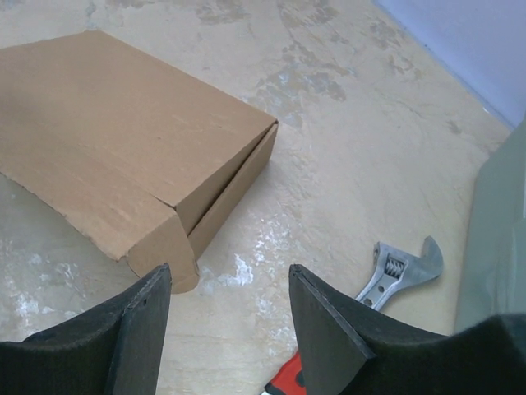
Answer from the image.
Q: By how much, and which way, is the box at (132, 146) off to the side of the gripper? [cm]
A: 7.9 centimetres to the left
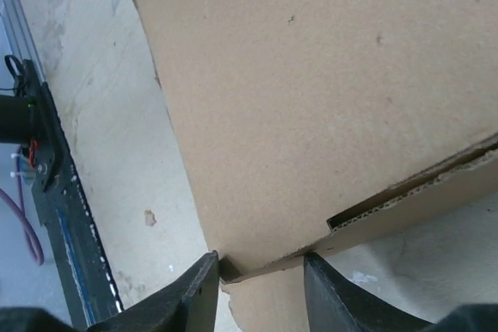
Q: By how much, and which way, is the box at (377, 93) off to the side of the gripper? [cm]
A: 3.2 centimetres to the right
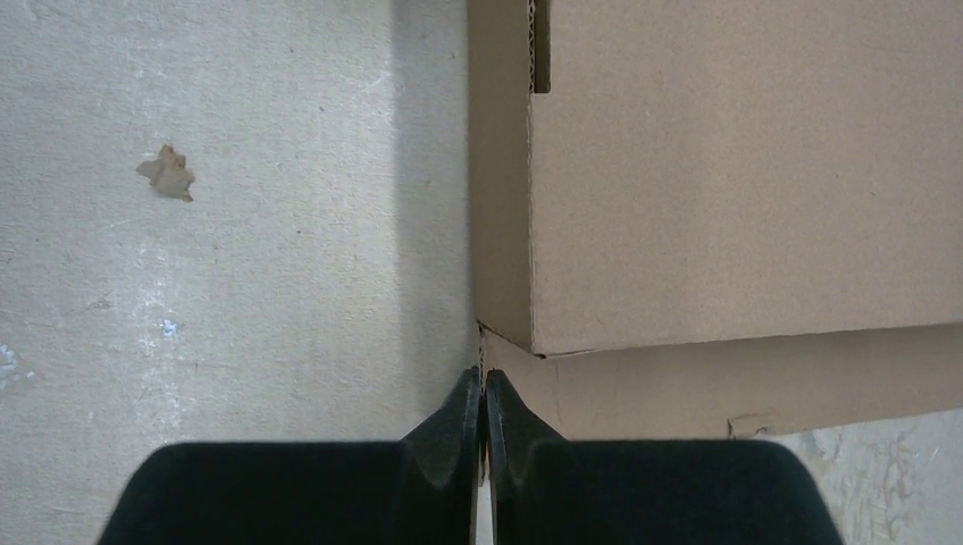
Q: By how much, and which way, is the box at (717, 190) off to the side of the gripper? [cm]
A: 6.0 centimetres to the right
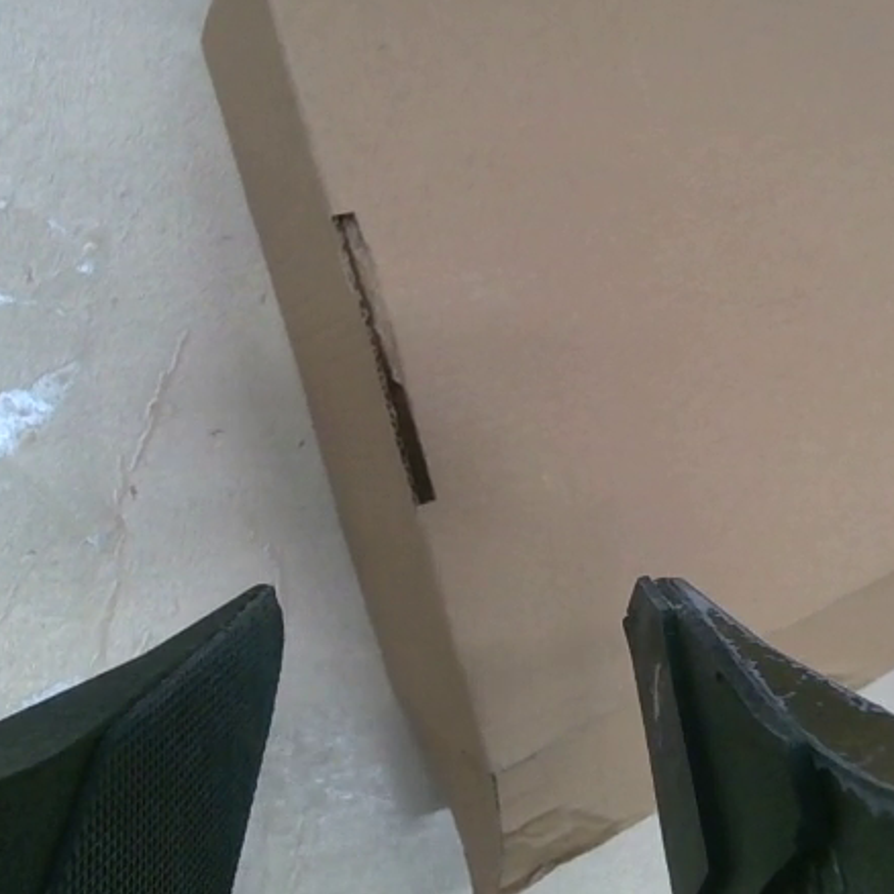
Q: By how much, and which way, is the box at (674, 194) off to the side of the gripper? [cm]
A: 4.5 centimetres to the right
